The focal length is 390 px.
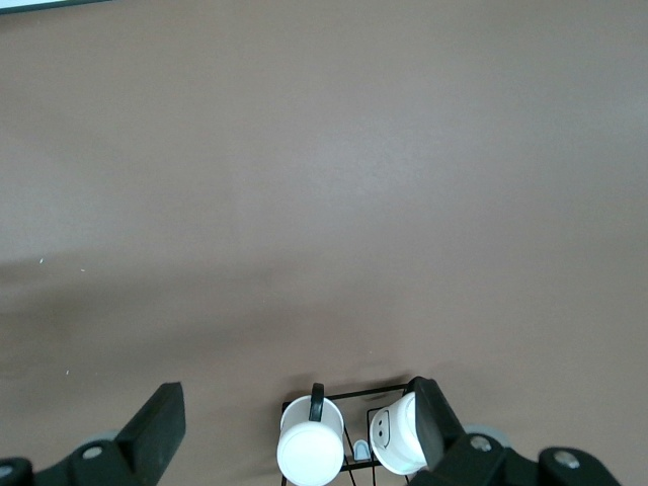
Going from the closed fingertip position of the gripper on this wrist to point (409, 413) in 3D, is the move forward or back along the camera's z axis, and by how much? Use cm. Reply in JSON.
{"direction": "forward", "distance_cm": 32.9}

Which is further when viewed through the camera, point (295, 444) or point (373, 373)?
point (373, 373)

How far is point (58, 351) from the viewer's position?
2.083 ft

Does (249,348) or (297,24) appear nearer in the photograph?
(297,24)

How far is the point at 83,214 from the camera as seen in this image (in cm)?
61.1

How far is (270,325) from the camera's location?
639mm

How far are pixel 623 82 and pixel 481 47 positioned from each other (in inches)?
9.18

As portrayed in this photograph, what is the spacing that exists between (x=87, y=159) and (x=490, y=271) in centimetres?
66.3

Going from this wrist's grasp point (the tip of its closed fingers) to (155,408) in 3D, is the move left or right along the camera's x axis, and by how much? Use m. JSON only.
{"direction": "left", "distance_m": 0.045}

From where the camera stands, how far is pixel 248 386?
65.0 cm

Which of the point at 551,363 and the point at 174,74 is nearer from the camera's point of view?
the point at 174,74

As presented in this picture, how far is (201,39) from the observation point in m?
0.59

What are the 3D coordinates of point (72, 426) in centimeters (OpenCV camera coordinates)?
(-42.6, 30.5, 65.0)

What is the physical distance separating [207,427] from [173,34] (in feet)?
2.06

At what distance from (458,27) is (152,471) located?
2.203ft

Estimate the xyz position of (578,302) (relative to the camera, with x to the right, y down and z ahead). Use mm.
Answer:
(421, 96, 648)

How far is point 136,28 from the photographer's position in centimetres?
58.2

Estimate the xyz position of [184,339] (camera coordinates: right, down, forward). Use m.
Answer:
(-0.232, 0.156, 0.638)

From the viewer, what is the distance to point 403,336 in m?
0.65

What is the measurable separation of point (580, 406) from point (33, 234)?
0.95m

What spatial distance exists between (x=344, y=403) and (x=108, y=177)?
527mm

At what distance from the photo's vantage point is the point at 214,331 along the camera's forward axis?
0.64 meters

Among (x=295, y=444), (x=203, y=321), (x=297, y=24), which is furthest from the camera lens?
(x=203, y=321)

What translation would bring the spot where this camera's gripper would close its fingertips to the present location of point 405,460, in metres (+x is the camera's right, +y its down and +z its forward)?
(0.111, 0.215, 0.331)

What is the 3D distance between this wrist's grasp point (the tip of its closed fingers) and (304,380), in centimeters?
51.6

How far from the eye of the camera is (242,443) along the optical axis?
661 mm

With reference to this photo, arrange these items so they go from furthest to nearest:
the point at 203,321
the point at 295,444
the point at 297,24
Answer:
the point at 203,321 → the point at 297,24 → the point at 295,444
